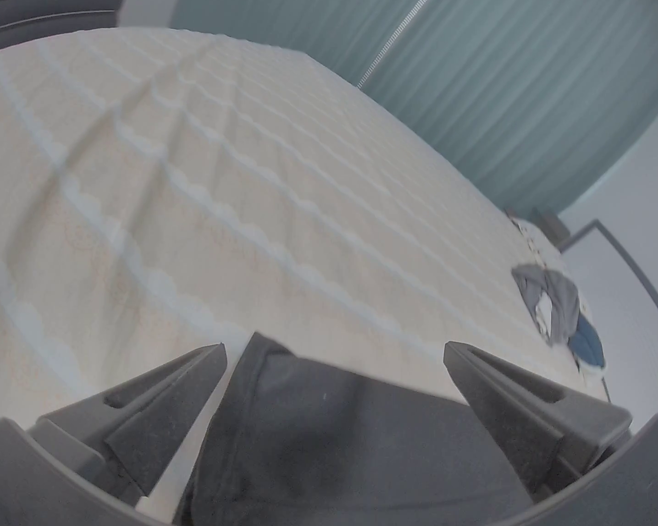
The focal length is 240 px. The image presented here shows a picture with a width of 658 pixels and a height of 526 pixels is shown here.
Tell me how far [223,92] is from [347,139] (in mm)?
238

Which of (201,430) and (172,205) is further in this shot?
(172,205)

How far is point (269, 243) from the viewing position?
18.5cm

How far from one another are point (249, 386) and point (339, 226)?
18.0 cm

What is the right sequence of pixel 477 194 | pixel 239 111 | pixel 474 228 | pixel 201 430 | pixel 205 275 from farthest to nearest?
pixel 477 194
pixel 474 228
pixel 239 111
pixel 205 275
pixel 201 430

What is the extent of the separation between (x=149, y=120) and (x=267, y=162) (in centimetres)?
13.1

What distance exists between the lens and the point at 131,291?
0.361 ft

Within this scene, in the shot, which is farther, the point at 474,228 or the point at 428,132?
the point at 428,132

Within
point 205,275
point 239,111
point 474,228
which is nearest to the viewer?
point 205,275

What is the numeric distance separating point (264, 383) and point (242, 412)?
0.018 meters

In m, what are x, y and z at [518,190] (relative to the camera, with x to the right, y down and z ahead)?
(1.309, -0.464, 1.313)

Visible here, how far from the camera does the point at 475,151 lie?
1.235 meters

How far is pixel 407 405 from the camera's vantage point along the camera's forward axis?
0.151 m

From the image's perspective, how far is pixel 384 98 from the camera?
3.900 feet

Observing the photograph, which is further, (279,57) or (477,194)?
(477,194)

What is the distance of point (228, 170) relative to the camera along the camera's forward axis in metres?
0.199

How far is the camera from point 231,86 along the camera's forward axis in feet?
0.970

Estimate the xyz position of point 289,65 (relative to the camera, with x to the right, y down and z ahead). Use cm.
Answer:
(-12.6, -59.7, 57.3)

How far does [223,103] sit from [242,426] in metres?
0.340

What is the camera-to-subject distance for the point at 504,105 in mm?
996

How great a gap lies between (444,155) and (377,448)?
1.594 meters

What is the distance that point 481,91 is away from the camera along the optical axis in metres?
0.991

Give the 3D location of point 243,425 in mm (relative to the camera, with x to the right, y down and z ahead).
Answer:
(-37, 73, 92)
